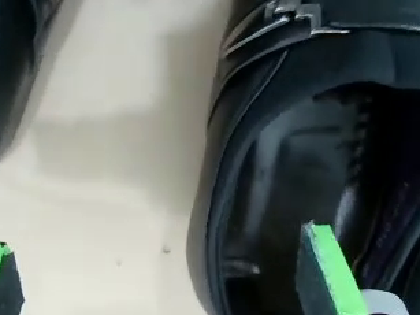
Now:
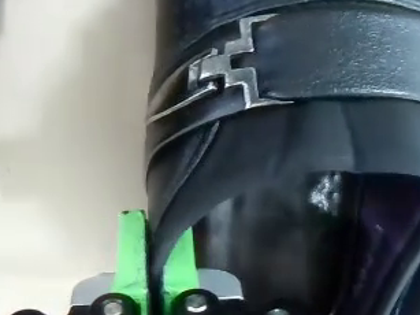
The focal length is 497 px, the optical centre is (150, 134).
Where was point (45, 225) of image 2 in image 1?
[103, 162]
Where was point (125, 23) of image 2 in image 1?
out of view
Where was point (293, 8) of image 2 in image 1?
out of view
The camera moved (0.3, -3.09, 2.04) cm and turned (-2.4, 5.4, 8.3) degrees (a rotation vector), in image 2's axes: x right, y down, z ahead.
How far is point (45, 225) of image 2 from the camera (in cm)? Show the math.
Match in image 1: (103, 162)
Lens distortion: small
With the camera's turn undone = (103, 162) rotated by (2.4, -5.4, -8.3) degrees = (59, 151)
Disparity in y = 151 - 225 = -74 px
Pixels from centre = 151 - 134 = 17 px
Depth = (focal length × move down - pixels from centre × move ahead) / disparity = (497 × (-3.09) - 17 × 2.04) / (-74) = (-1535.73 - 34.68) / (-74) = -1570.41 / (-74) = 21.2 cm
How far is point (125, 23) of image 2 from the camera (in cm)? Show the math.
Match in image 1: out of view, so can't triangulate
Depth ≈ 18.0 cm
